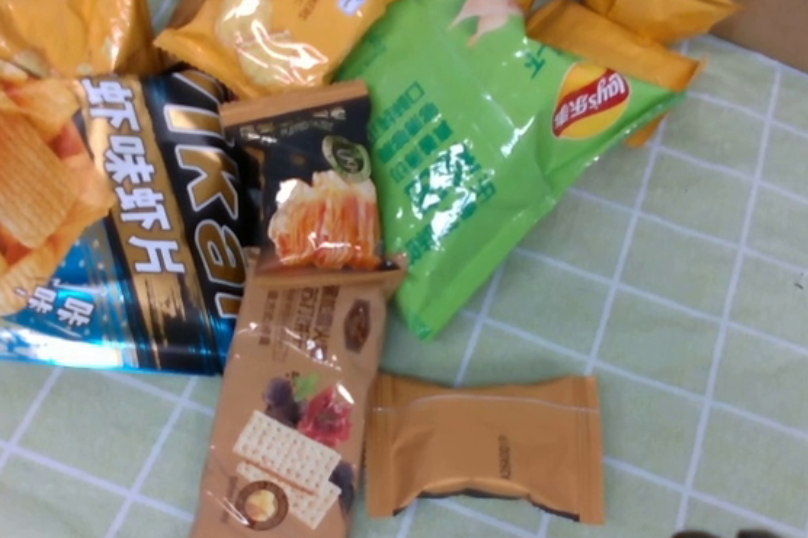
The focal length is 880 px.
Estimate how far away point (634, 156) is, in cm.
39.8
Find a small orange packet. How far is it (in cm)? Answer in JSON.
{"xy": [481, 447], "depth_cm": 30.3}
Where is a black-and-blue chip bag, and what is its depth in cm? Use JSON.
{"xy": [132, 211], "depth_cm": 31.8}
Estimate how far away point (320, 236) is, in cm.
31.1
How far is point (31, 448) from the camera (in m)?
0.31
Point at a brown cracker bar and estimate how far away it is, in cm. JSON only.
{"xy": [288, 444], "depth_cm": 30.2}
